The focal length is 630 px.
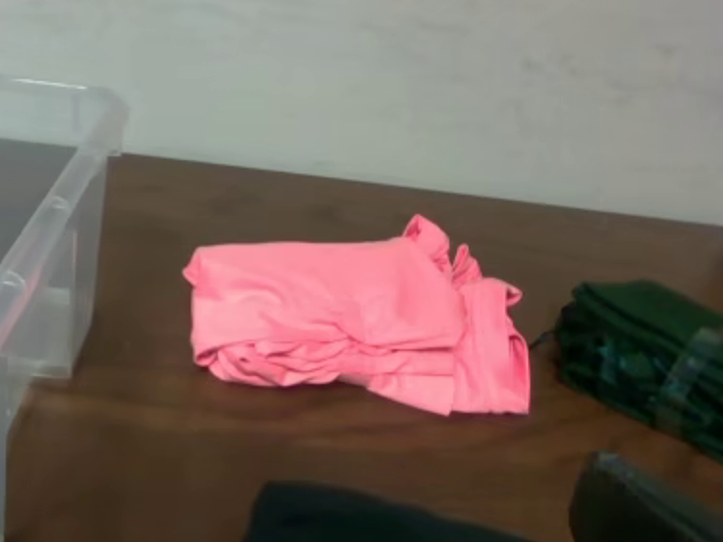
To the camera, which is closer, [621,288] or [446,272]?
[446,272]

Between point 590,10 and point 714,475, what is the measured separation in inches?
15.74

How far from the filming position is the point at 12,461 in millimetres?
269

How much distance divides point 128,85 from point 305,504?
428 mm

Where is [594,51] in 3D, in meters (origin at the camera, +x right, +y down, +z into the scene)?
(0.208, -0.199, 0.604)

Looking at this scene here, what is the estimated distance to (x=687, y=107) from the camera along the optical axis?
0.647m

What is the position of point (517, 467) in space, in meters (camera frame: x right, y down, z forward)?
(0.080, 0.104, 0.346)

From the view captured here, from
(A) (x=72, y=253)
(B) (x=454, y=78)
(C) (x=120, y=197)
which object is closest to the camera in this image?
(A) (x=72, y=253)

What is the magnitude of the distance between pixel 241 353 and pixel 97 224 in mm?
107

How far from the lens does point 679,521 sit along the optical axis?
79mm

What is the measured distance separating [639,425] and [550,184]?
32.3 centimetres

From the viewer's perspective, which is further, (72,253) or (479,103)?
(479,103)

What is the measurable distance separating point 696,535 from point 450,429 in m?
0.289

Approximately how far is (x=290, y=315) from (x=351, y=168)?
0.985 feet

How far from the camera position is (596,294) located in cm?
43.2

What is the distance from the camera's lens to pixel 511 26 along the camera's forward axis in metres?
0.579

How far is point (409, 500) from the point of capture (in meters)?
0.310

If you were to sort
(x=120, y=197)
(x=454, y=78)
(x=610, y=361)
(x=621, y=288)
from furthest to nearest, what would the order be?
1. (x=454, y=78)
2. (x=120, y=197)
3. (x=621, y=288)
4. (x=610, y=361)

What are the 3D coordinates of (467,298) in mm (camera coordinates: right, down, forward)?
(63, 16, 398)

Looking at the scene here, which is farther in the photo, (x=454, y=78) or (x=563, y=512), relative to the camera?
(x=454, y=78)

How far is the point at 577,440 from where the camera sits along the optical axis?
0.375m

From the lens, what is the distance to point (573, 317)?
43.6 centimetres

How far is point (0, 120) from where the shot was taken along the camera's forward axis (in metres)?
0.313
